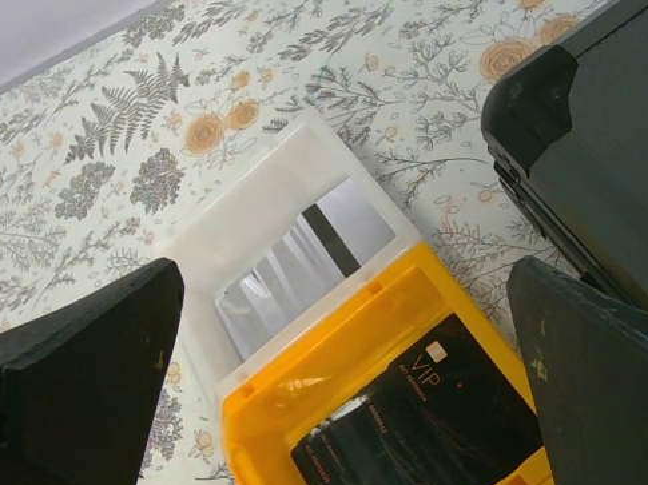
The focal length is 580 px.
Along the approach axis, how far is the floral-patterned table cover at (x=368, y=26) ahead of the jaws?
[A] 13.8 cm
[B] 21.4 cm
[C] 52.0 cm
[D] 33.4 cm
[D]
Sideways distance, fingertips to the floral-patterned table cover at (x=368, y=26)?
Right: 1.7 cm.
